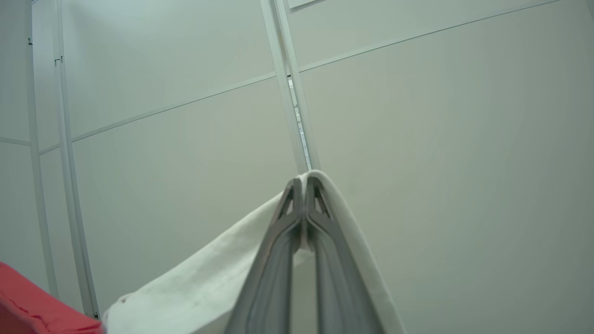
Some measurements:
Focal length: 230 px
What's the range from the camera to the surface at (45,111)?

0.766 m

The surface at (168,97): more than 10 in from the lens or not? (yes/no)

yes

